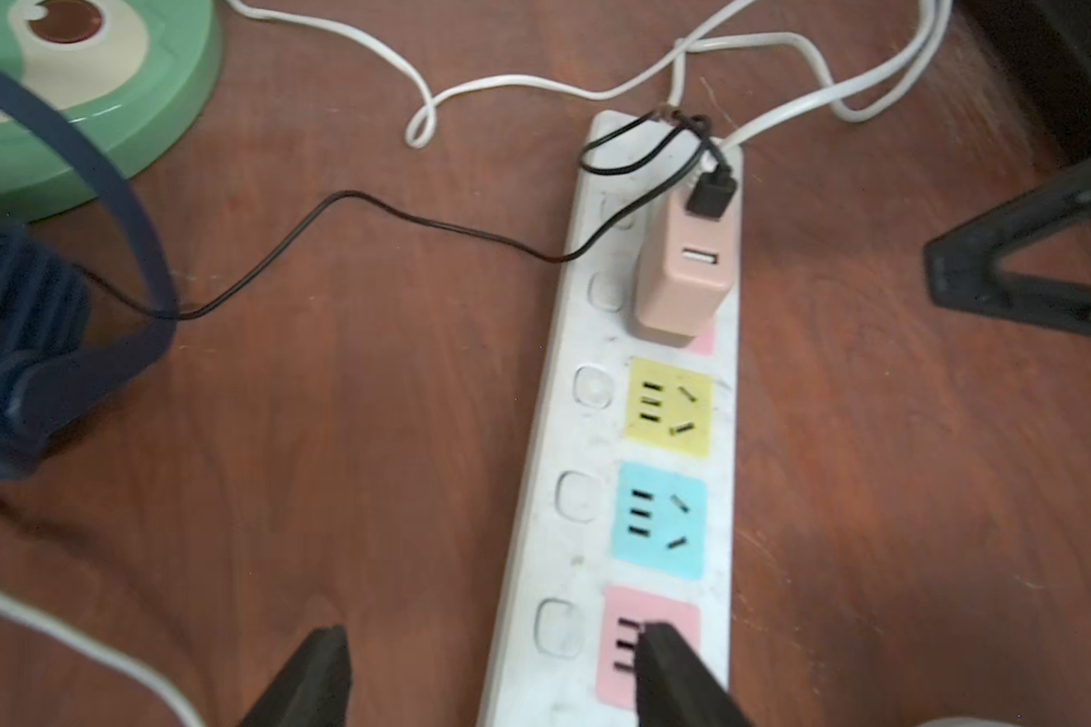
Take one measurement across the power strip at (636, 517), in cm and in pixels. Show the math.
Physical size ≈ 7.9 cm
Opposite edges: (519, 496), (733, 535)
Size in pixels = sqrt((733 - 519)^2 + (535 - 496)^2) = 218 px
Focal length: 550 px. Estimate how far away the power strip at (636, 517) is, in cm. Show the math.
Depth = focal length * physical size / size in pixels = 550 * 7.9 / 218 = 19.9 cm
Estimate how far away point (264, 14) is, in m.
0.311
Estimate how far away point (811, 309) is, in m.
0.277
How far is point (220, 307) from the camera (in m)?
0.247
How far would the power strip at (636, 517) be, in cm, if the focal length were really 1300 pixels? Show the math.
Depth = focal length * physical size / size in pixels = 1300 * 7.9 / 218 = 47.1 cm
